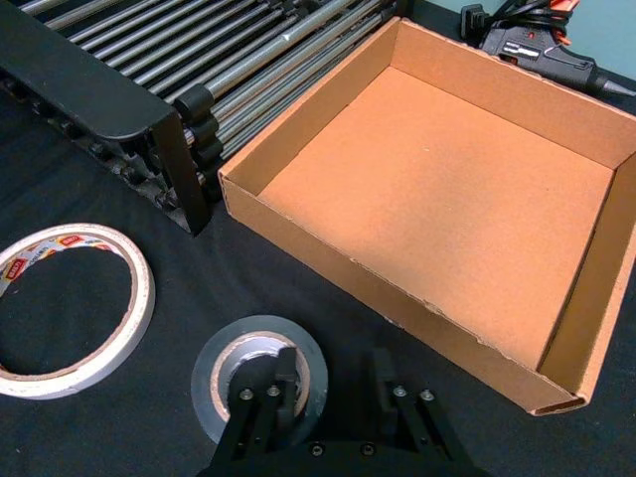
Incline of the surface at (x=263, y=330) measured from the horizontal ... 6°
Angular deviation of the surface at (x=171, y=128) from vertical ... 4°
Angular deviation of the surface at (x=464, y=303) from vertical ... 89°
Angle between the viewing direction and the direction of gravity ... 32°
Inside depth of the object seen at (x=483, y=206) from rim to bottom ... 38 millimetres
